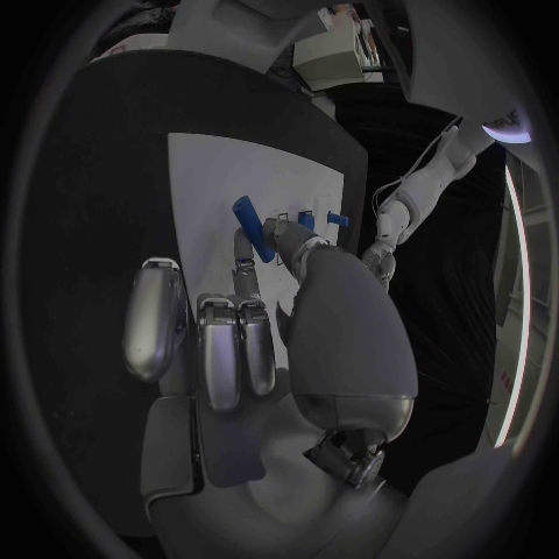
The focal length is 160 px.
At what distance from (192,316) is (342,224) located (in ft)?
0.907

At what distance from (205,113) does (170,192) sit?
6.3 cm

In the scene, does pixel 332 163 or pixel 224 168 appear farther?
pixel 332 163

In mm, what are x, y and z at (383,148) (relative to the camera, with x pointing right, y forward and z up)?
(841, 882, 812)

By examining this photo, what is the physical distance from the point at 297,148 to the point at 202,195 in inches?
5.80

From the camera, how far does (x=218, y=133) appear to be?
0.111m

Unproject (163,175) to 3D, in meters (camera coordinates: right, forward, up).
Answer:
(-0.086, 0.092, 0.064)

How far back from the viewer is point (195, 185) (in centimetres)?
11.2

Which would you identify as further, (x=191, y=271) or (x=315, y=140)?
(x=315, y=140)

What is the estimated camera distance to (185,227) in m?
0.117

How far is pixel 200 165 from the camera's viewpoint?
4.33 inches

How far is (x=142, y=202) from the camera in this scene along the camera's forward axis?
86 millimetres

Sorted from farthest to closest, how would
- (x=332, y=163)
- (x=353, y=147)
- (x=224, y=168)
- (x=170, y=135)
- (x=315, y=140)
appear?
(x=353, y=147), (x=332, y=163), (x=315, y=140), (x=224, y=168), (x=170, y=135)

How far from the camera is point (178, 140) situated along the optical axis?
0.089 m

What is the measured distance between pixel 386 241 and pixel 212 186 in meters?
0.414

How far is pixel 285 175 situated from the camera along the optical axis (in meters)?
0.186

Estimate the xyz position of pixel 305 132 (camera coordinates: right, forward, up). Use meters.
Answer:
(0.045, 0.192, 0.175)

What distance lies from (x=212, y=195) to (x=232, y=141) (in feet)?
0.152

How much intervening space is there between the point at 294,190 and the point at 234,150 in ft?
0.333

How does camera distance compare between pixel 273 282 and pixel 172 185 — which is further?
pixel 273 282

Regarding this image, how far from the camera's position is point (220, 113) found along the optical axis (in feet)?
0.345

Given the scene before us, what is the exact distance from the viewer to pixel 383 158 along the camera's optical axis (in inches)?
35.91

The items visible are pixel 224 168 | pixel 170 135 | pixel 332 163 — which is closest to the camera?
pixel 170 135
